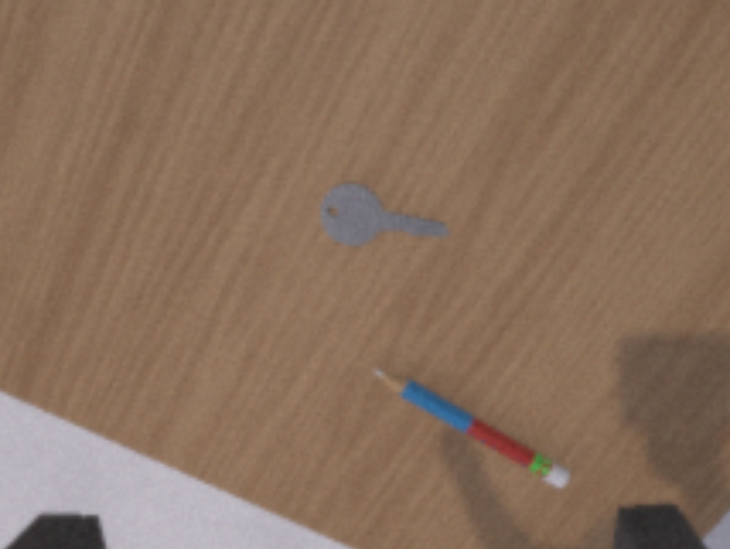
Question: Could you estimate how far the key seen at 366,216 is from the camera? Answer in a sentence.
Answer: The key seen at 366,216 sits about 27.1cm away.

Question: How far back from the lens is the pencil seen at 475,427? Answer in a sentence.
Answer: The pencil seen at 475,427 sits about 28.7cm away.

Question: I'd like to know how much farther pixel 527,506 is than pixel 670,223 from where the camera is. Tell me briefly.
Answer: Close to 4.2cm.

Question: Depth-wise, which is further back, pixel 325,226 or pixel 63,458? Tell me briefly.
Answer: Probably pixel 63,458.

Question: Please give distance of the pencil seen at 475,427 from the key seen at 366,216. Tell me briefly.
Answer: Approximately 10.4cm.

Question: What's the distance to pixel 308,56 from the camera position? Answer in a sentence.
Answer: It's about 26.0cm away.

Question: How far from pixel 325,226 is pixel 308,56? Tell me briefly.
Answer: roughly 6.2cm

